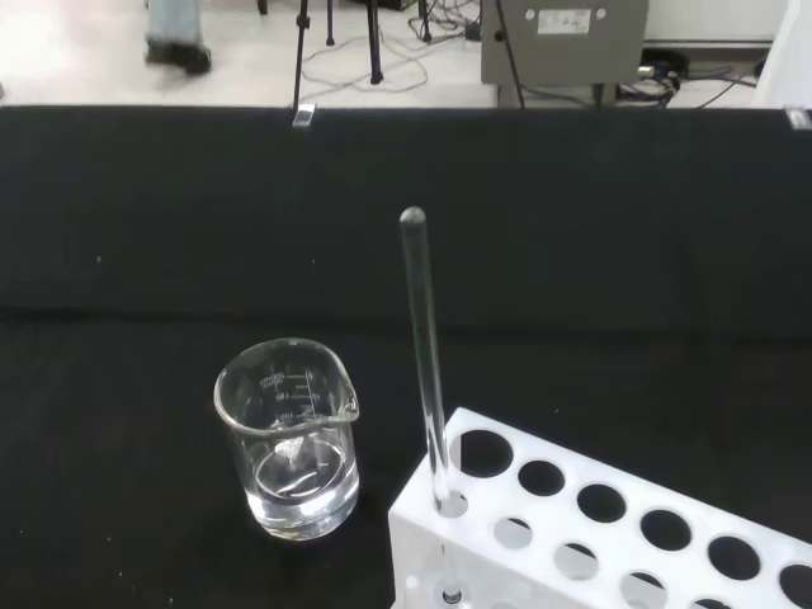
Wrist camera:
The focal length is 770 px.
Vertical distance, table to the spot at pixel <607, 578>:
8.8 cm.
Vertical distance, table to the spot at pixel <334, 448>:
5.7 cm.
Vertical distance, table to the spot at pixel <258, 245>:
0.0 cm.
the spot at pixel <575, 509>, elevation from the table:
8.8 cm.
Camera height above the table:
38.7 cm.
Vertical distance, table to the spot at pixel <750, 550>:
7.9 cm.
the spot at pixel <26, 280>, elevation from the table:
0.0 cm.
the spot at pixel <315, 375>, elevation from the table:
7.3 cm.
